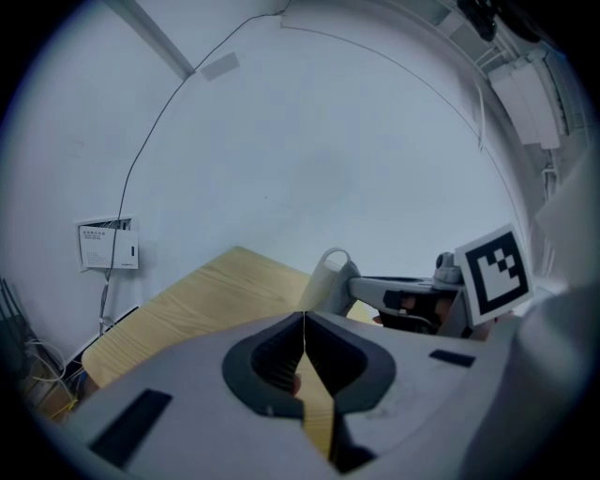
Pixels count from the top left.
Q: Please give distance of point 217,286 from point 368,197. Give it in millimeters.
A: 647
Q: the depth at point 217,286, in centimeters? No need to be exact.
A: 32
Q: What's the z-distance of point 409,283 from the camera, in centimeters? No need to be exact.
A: 12
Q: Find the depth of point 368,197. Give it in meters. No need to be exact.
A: 0.57
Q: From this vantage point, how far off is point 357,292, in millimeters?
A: 166
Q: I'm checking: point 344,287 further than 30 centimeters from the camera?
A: Nope
